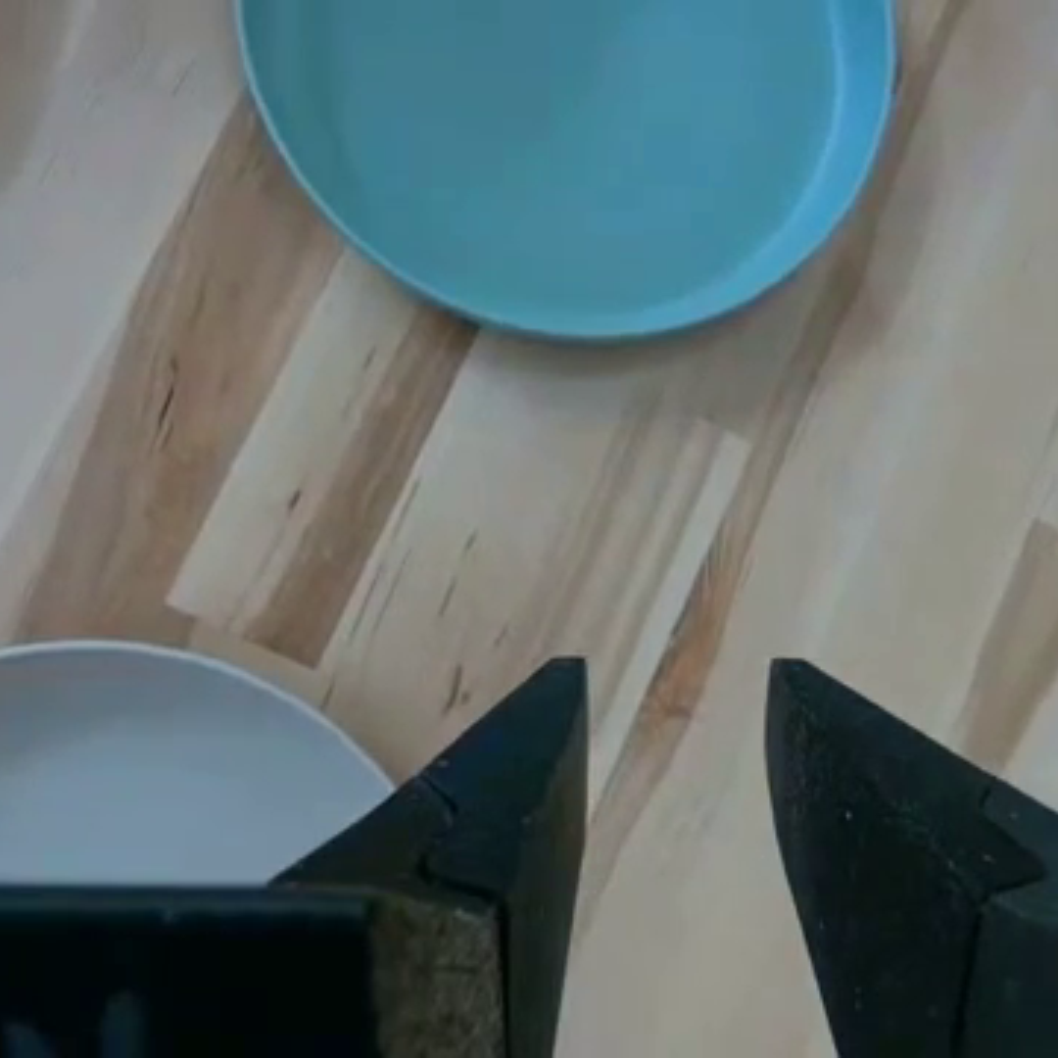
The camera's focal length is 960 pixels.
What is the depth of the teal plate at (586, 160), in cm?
27.6
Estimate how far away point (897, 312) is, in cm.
30.0
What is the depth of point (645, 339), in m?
0.284
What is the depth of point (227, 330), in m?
0.263
